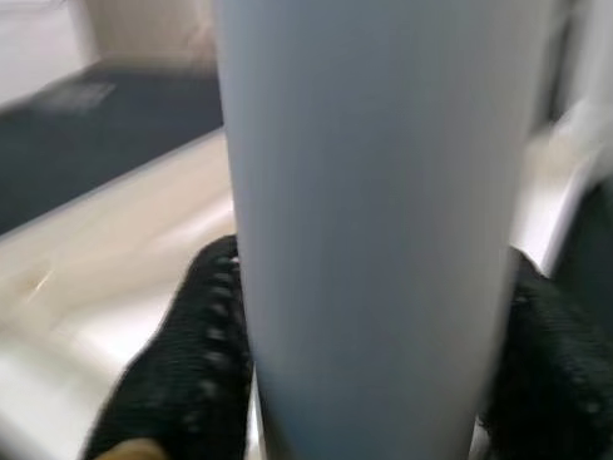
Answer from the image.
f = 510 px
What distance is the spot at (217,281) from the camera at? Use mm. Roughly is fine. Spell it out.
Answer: seventy-one millimetres
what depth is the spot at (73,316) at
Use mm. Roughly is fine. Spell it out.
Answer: three hundred thirteen millimetres
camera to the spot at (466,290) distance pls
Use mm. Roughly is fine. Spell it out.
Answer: fifty-seven millimetres
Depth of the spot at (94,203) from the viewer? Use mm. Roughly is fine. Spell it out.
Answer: four hundred five millimetres
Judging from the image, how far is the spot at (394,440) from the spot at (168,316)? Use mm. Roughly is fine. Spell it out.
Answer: thirty-three millimetres
